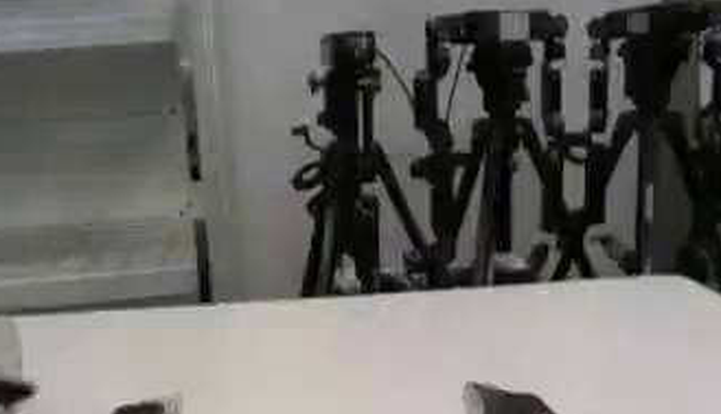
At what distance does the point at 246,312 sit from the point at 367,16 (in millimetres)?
1097

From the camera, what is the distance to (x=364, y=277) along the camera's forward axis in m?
1.12

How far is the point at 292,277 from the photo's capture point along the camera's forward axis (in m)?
1.64

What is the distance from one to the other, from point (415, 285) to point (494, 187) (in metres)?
0.21

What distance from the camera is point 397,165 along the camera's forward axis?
1627 mm

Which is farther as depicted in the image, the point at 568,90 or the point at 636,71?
the point at 568,90

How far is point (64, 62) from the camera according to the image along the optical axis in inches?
52.80

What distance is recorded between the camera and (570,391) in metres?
0.48

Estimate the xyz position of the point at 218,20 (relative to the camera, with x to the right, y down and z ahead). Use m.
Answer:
(-0.303, -0.391, 1.543)

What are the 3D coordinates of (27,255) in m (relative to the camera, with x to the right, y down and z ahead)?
(-0.560, 0.081, 1.180)

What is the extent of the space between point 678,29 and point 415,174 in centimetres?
48.3

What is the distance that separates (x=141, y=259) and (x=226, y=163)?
0.47 m

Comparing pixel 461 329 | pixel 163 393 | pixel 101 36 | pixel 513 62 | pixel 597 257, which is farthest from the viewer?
pixel 597 257

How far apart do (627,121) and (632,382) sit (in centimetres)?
91.8

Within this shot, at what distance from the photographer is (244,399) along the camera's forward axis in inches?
19.11

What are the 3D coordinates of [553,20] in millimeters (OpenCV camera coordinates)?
(332, -320, 1306)

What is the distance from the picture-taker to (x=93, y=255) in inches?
45.88

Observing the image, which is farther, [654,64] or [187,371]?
[654,64]

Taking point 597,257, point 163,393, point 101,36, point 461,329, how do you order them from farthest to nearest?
point 597,257, point 101,36, point 461,329, point 163,393

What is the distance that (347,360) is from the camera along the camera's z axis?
0.55 meters

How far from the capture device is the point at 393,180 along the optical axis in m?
1.23

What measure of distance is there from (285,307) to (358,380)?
0.18 m
